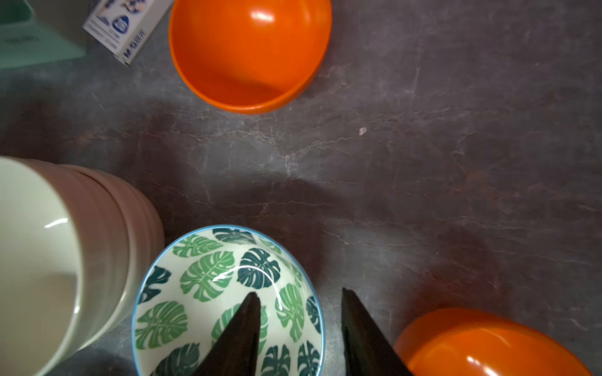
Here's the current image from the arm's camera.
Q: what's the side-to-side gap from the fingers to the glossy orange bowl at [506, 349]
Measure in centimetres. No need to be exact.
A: 12 centimetres to the right
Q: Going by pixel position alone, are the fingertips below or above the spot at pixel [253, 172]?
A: Below
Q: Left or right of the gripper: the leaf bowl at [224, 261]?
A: Left
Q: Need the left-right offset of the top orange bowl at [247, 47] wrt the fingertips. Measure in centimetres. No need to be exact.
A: 5 centimetres to the left
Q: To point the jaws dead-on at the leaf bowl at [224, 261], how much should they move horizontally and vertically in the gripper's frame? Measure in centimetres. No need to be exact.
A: 6 centimetres to the left, 4 centimetres down
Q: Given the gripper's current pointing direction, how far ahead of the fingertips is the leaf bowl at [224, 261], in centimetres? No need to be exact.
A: 7 centimetres
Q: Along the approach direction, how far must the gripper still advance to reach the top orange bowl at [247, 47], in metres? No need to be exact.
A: 0.15 metres
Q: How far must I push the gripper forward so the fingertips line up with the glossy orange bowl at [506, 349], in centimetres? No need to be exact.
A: 1 centimetre
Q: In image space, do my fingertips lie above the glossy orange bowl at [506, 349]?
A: Yes
